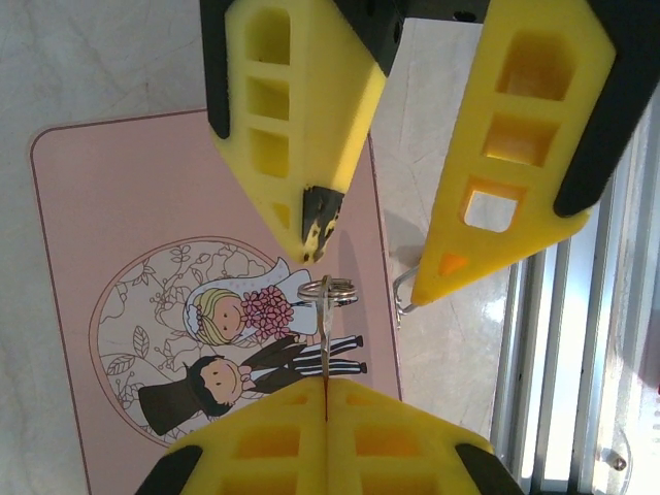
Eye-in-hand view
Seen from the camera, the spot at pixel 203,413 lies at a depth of 0.215 m.
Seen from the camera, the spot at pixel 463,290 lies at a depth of 0.303 m.
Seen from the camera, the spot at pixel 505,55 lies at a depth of 0.063 m.
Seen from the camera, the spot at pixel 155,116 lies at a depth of 0.205 m.
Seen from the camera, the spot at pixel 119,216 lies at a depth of 0.207 m.
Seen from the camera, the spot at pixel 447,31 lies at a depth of 0.292 m.
